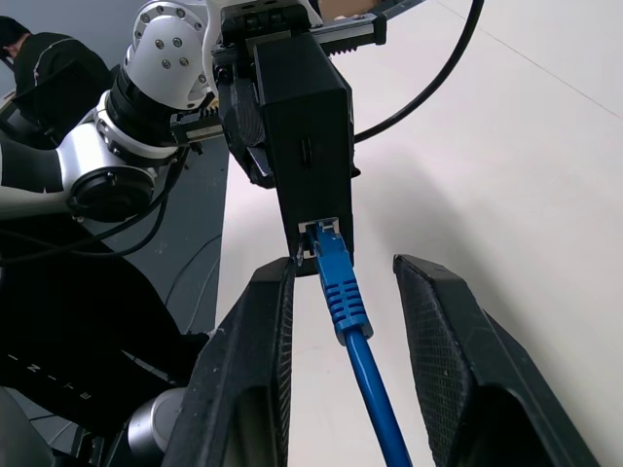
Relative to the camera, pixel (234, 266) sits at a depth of 399mm.
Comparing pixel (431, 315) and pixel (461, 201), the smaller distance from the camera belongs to pixel (431, 315).
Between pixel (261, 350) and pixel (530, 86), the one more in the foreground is pixel (261, 350).
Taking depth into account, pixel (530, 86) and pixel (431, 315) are 390mm apart.
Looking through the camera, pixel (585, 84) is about 341mm away.
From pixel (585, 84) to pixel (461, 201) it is 165mm.
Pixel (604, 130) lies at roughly 301mm from the camera.
